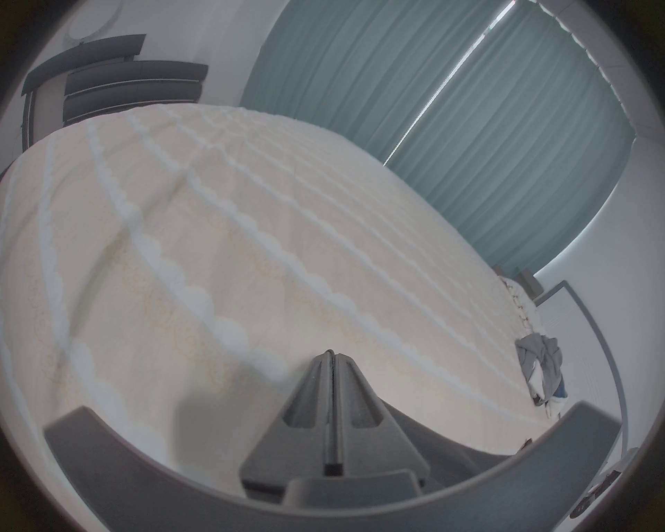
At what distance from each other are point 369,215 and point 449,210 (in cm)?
135.4

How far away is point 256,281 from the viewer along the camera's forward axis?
12.4 cm

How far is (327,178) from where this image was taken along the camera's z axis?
315 mm

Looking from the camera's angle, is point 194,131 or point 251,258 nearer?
point 251,258

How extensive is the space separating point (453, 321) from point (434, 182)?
4.459ft

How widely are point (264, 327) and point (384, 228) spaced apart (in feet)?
0.849

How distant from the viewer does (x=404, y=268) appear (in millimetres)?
249

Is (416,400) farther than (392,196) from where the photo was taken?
No

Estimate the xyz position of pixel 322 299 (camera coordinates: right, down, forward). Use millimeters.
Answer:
(-8, 26, 146)

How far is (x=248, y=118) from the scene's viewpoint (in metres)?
0.353

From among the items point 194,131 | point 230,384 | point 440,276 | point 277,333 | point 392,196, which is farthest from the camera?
point 392,196

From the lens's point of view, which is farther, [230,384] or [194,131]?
[194,131]

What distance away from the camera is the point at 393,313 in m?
0.179

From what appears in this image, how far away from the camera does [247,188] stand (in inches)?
7.14

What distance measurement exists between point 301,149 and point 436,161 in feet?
4.117

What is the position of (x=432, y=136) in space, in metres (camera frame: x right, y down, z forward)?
(0.742, -0.960, 1.031)

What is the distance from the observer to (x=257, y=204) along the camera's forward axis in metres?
0.174

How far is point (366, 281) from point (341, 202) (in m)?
0.149

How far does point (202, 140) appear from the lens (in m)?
0.198

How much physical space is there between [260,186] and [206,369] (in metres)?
0.193

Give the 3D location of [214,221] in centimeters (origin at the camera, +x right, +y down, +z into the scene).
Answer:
(-9.9, -3.8, 13.3)

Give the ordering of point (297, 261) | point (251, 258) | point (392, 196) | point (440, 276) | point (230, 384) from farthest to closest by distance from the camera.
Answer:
point (392, 196), point (440, 276), point (297, 261), point (251, 258), point (230, 384)

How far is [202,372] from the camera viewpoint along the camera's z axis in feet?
0.241
